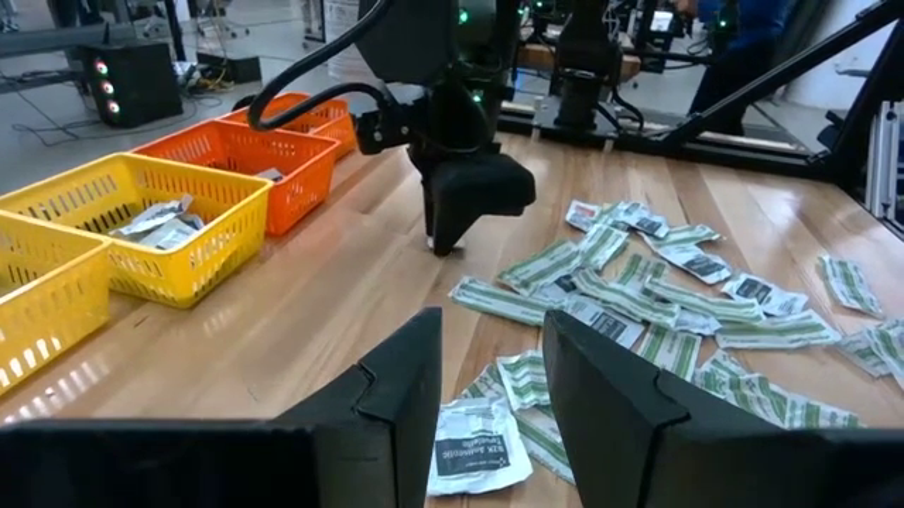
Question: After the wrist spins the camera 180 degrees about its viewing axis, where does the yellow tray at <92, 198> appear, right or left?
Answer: right

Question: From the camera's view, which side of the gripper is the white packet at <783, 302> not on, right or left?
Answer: left

